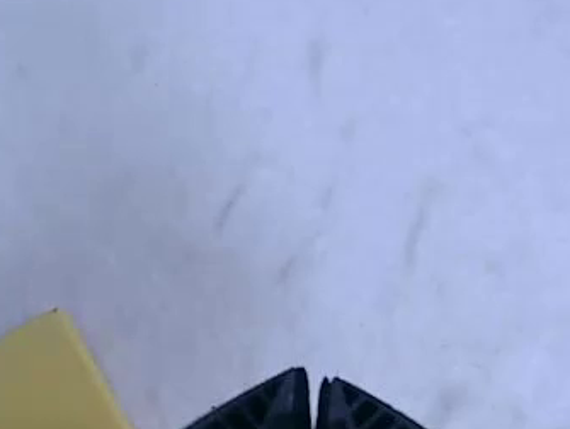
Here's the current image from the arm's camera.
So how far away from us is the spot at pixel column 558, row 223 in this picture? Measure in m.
0.210 m

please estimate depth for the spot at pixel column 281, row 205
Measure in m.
0.211 m

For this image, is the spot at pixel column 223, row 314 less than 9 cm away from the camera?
no

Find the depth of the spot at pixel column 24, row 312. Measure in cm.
20.0 cm

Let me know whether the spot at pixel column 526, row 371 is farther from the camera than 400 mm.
no

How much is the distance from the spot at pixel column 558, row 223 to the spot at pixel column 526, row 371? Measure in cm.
4.3 cm

